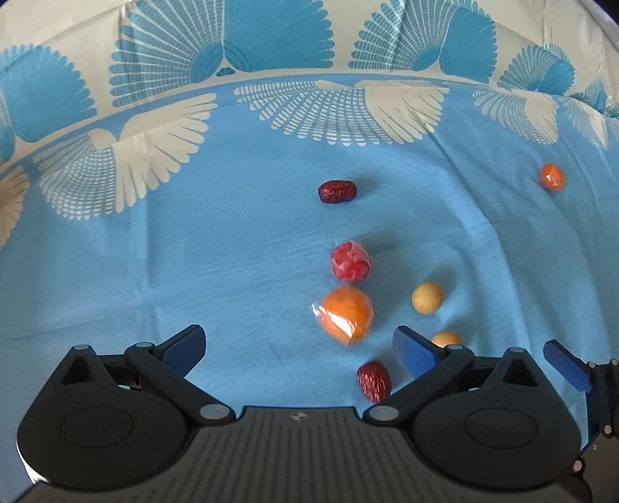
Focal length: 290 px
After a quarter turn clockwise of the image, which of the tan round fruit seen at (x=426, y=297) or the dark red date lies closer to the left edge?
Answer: The tan round fruit
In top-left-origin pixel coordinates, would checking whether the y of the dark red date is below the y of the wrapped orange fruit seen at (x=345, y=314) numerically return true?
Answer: Yes
